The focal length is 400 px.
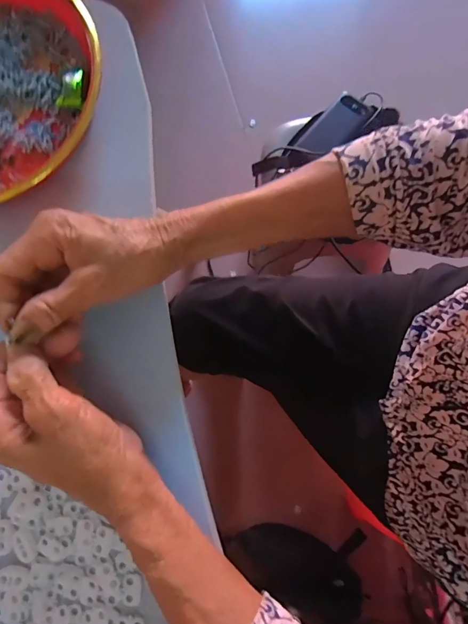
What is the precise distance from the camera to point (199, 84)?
1985mm

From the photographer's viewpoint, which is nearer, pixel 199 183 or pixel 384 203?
pixel 384 203

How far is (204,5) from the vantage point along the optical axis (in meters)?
1.660

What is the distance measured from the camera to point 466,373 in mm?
312

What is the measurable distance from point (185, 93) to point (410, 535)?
83.76 inches

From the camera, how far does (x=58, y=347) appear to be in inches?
10.67

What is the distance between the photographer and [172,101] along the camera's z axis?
2.028 m

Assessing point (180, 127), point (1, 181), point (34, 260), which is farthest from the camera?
point (180, 127)

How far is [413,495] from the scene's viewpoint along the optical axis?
0.369 metres

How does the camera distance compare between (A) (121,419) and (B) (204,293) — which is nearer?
(A) (121,419)

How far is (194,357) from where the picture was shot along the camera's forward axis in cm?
50.2

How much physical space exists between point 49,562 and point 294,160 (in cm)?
71.3

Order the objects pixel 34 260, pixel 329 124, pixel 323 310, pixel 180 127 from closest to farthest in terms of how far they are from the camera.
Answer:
pixel 34 260 → pixel 323 310 → pixel 329 124 → pixel 180 127

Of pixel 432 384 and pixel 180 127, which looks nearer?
pixel 432 384

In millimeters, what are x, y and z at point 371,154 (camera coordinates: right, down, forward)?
(93, -107, 273)

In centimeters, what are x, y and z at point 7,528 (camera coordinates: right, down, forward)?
(-15.7, 15.0, 28.0)

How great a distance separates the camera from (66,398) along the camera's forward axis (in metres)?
0.237

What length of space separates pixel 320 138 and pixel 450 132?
555mm

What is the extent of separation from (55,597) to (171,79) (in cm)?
214.4

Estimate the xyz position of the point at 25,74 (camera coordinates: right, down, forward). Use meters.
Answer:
(-0.179, -0.203, 0.345)

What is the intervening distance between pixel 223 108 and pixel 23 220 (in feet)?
6.638

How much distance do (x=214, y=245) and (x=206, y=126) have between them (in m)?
2.105

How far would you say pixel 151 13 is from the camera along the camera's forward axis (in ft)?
5.526
